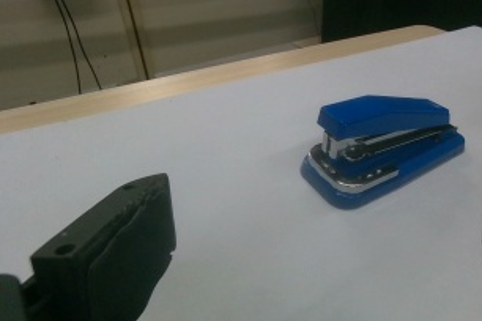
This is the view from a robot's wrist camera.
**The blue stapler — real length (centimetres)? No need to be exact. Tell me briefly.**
A ruler laid along the blue stapler would read about 11 centimeters.

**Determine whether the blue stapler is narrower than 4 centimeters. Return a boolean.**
false

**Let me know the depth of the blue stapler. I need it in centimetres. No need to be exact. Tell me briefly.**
In this image, the depth of the blue stapler is roughly 24 centimeters.

